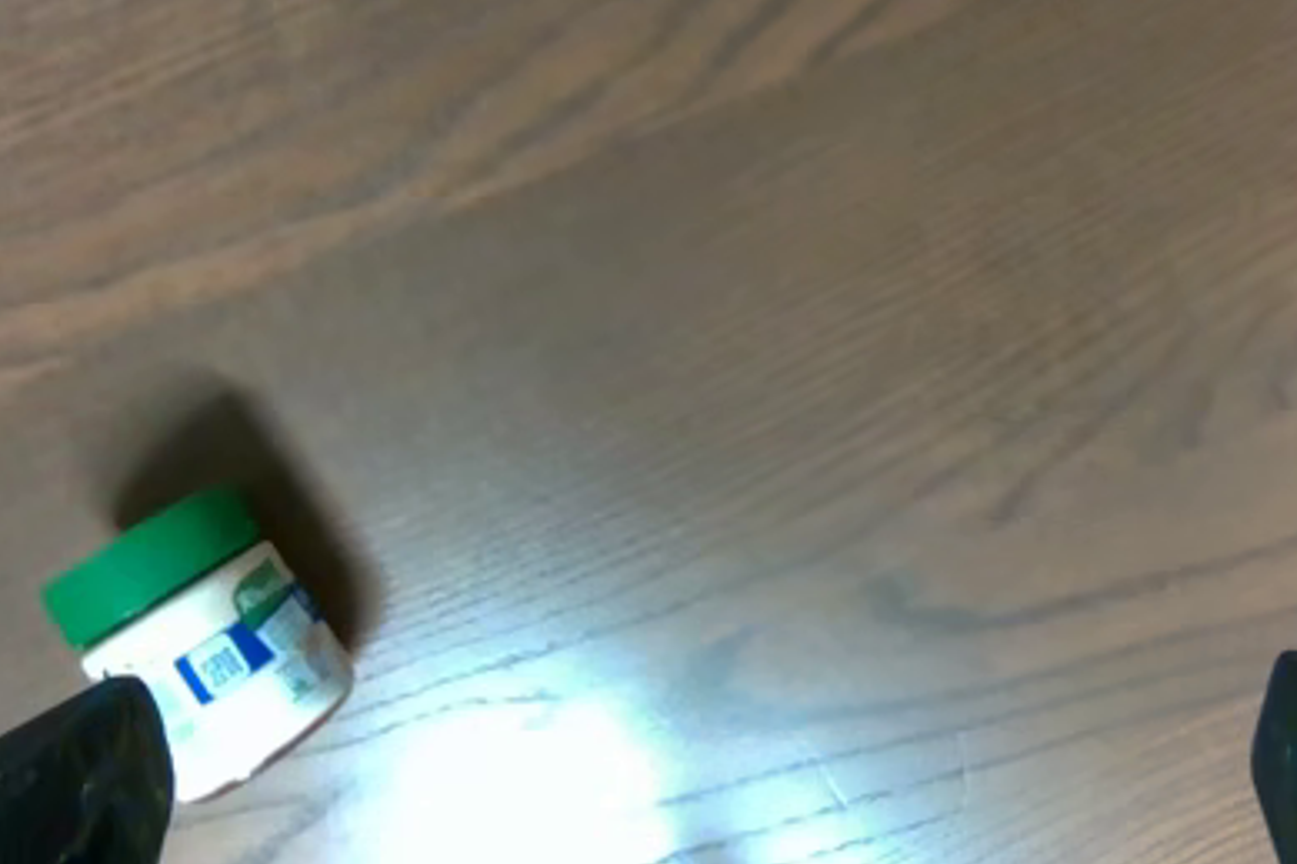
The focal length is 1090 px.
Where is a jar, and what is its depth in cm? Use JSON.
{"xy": [185, 615], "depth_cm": 32.2}
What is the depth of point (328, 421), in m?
0.39
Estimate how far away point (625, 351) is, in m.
0.39
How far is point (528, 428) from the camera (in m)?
0.39
